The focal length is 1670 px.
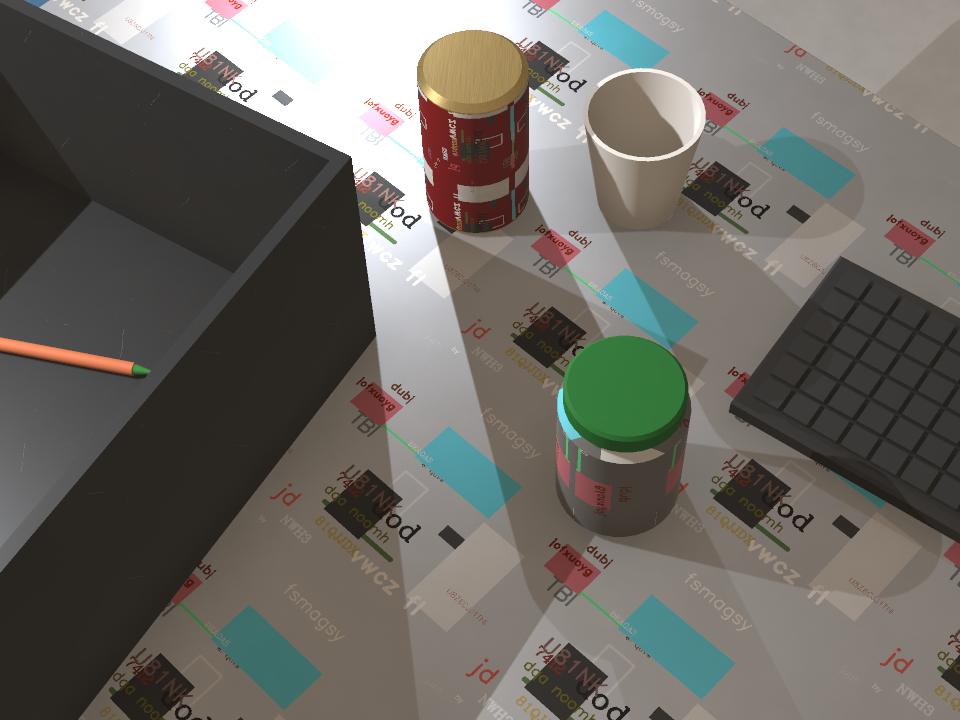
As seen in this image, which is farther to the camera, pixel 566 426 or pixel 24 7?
pixel 24 7

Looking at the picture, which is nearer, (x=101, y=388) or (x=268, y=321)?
(x=268, y=321)

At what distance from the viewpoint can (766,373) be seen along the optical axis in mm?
985

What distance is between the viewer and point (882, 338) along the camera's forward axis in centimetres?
99.3

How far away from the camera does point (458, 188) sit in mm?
1024

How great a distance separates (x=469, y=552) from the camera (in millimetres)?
942

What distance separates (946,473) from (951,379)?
2.48 inches

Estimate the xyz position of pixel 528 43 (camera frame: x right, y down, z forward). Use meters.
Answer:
(0.033, -0.218, 1.152)

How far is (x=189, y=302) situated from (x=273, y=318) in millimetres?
168

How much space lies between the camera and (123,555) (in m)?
0.855

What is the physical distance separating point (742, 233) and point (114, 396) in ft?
1.320

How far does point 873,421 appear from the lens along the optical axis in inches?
37.88

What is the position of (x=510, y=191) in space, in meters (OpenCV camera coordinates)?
(0.019, -0.104, 1.036)

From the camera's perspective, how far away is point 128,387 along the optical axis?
1004mm

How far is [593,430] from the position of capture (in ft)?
2.815

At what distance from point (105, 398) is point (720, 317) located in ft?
1.231

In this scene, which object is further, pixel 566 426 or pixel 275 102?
pixel 275 102

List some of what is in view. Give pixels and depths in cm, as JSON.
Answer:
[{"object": "cup", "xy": [641, 129], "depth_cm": 106.2}]
